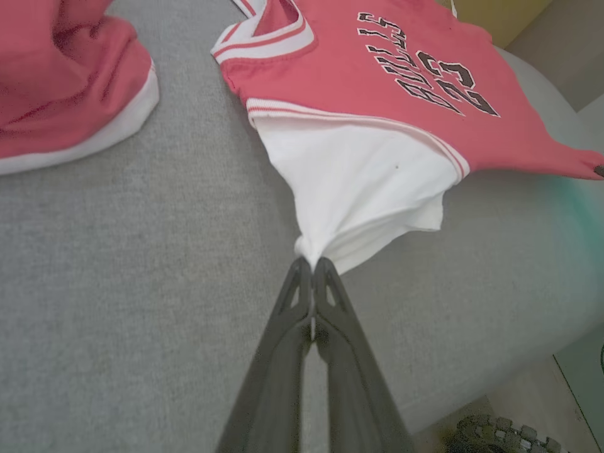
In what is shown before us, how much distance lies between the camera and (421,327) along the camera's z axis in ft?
0.68

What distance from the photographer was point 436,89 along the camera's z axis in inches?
11.84

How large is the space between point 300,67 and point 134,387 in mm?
230

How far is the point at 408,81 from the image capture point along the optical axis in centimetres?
28.4

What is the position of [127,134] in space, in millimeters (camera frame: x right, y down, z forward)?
(-94, -49, 168)

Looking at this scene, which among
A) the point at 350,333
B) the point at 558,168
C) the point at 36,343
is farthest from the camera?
the point at 558,168

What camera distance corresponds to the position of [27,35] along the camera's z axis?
116 mm

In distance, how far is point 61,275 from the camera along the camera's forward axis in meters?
0.14

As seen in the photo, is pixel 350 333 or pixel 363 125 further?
pixel 363 125

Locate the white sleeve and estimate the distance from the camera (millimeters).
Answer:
[348,182], 147 millimeters

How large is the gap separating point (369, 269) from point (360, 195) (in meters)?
0.07

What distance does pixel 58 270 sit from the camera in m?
0.14

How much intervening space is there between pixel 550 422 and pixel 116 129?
101.1 centimetres

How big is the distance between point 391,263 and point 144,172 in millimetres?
162

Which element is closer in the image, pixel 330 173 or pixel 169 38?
pixel 330 173

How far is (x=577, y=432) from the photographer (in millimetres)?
690

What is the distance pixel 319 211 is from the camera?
0.13 m

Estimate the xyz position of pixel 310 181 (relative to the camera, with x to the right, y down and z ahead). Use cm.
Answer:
(0.4, -2.1, 14.8)
